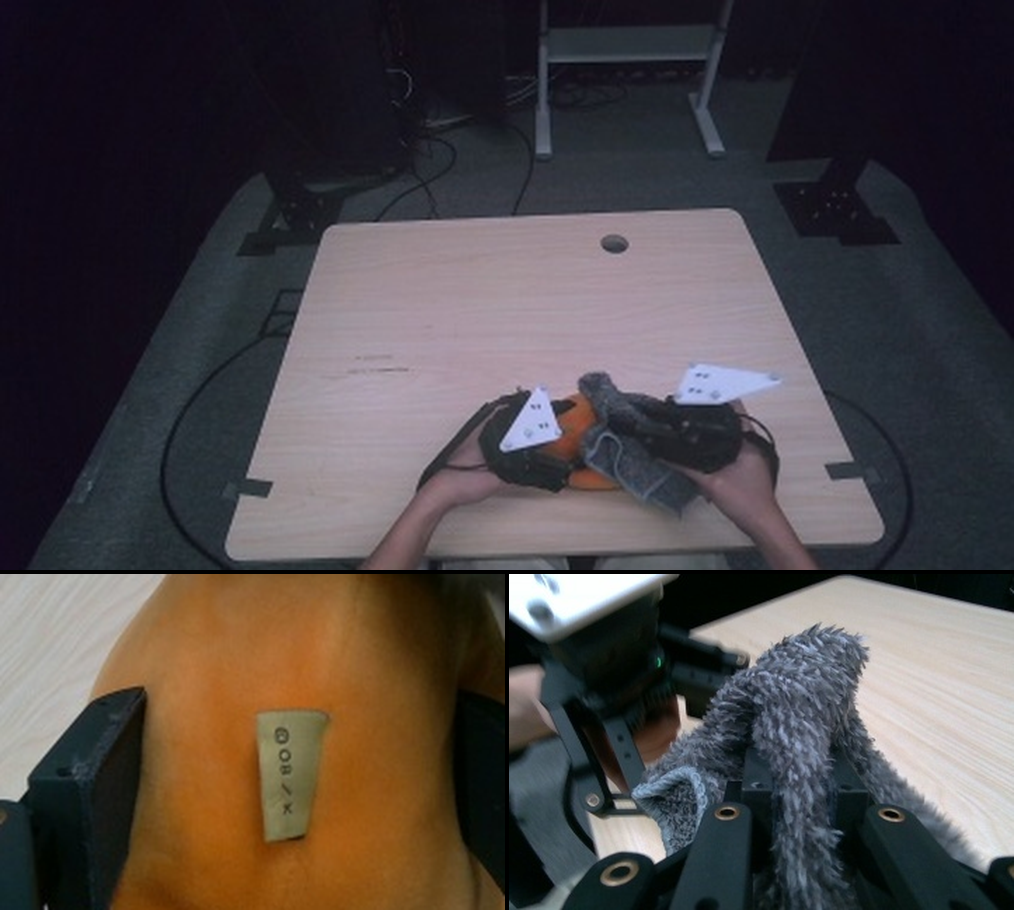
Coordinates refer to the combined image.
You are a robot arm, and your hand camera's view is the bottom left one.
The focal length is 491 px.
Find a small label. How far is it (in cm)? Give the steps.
Position in the image: (289, 775)
Edge pixels: (293, 710), (293, 838)
Span in pixels = 838 - 710 = 128 px
Actual span ≈ 2.0 cm
Depth = focal length · actual span / span in pixels = 491 · 2.0 / 128 = 7.7 cm
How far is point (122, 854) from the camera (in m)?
0.080
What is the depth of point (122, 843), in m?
0.079
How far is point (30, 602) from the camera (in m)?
0.299
